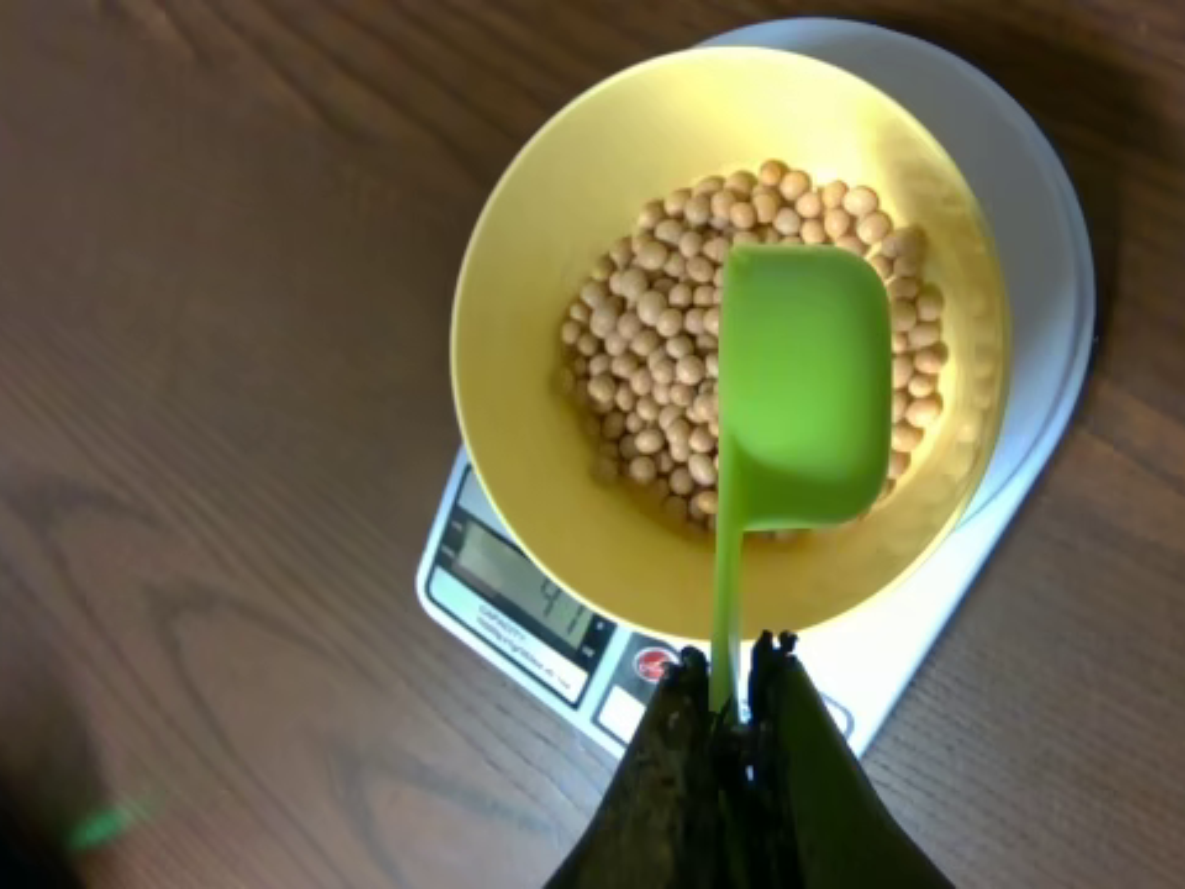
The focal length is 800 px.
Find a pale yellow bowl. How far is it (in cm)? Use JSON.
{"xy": [704, 112], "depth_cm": 17.2}
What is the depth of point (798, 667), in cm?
8.4
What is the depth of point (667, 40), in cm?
24.5
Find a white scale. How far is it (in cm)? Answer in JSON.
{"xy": [578, 658], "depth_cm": 24.9}
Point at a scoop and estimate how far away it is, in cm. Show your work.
Pixel: (803, 356)
Endpoints: (718, 476), (883, 481)
Size in the image = √((883 − 718)² + (481 − 476)²) = 165 px
Physical size ≈ 2.3 cm
Distance from the camera = focal length × physical size / size in the image = 800 × 2.3 / 165 = 11.2 cm
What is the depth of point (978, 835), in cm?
22.7
